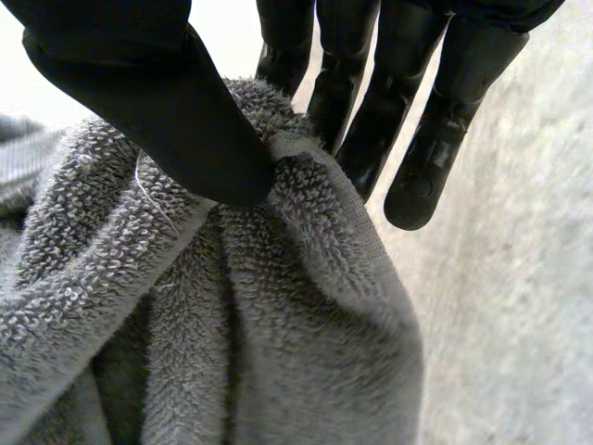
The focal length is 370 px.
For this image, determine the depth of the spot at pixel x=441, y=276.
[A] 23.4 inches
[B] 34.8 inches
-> A
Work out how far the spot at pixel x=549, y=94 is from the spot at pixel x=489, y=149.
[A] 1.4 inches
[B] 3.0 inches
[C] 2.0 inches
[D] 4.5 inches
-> D
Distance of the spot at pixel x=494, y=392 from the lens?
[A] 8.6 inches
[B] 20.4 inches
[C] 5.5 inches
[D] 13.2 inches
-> B
